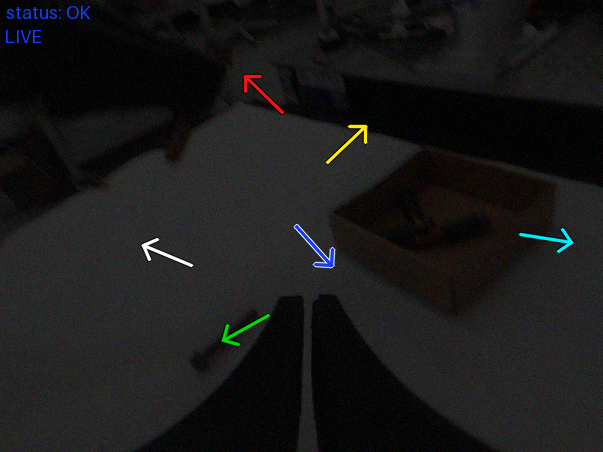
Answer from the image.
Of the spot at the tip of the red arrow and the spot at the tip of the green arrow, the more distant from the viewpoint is the spot at the tip of the red arrow.
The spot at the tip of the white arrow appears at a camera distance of 58.2 centimetres.
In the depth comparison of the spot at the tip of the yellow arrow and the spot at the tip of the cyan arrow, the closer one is the spot at the tip of the cyan arrow.
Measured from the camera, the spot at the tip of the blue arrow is 47.1 centimetres away.
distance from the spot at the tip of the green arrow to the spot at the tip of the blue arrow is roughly 12.8 centimetres
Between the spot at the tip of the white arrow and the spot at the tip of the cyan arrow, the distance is 47.6 centimetres.
